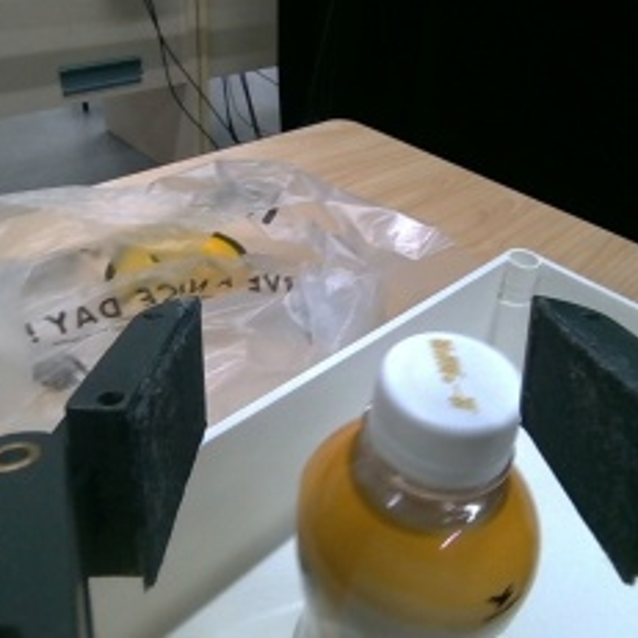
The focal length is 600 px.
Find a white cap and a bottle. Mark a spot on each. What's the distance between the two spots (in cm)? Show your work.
White cap: at (446, 410), depth ≈ 12.0 cm
Bottle: at (415, 512), depth ≈ 12.5 cm
Gap across the image ≈ 2.3 cm
Depth gap = 12.5 − 12.0 = 0.5 cm
Straight-line distance = √(gap across the image² + depth gap²) = √(2.3² + 0.5²) = 2.4 cm
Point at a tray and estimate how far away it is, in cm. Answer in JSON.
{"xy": [225, 592], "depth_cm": 24.9}
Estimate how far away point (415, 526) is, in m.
0.13
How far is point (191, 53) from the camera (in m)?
1.61
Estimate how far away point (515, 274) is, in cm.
32.4
